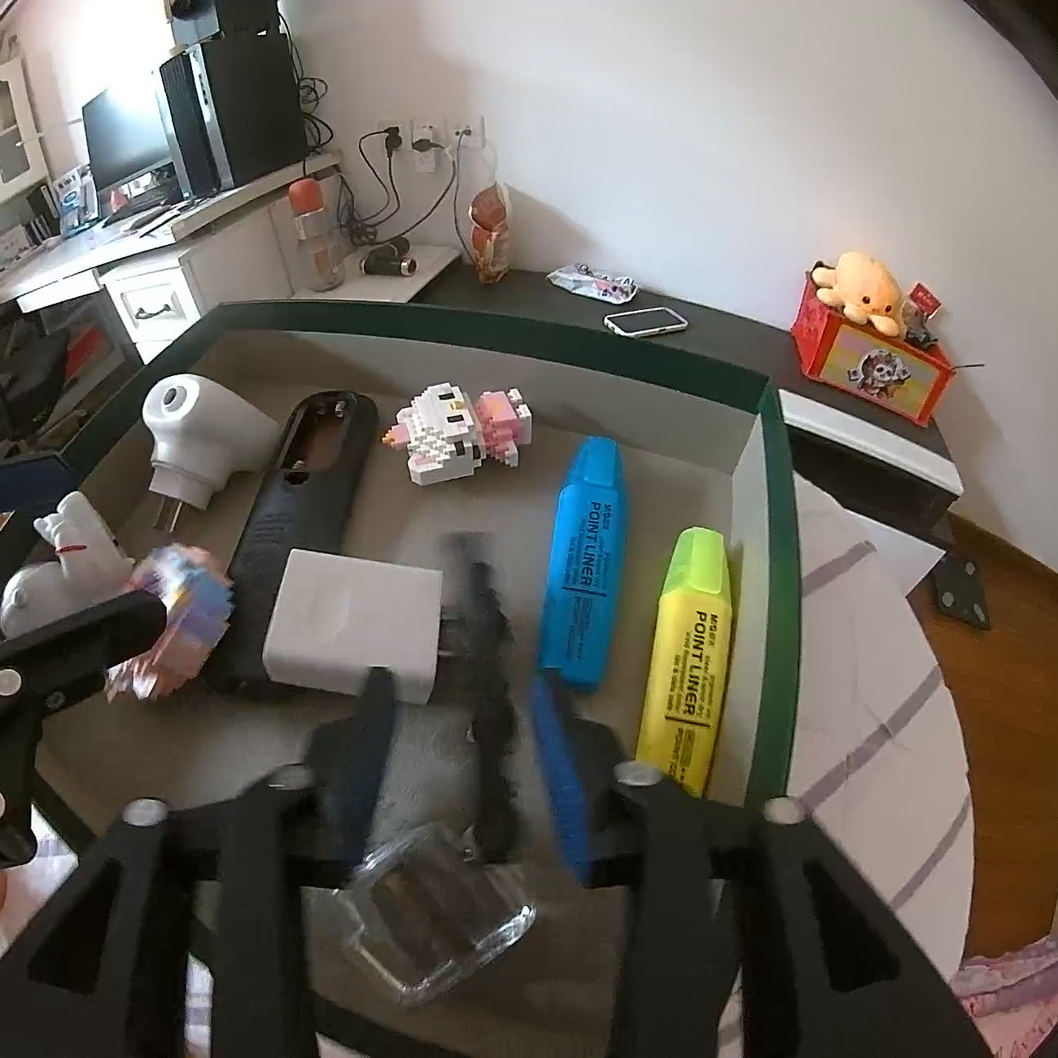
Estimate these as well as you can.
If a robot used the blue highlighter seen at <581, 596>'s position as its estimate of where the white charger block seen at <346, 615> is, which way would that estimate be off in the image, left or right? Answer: right
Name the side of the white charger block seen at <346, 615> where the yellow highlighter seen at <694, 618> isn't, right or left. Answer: left
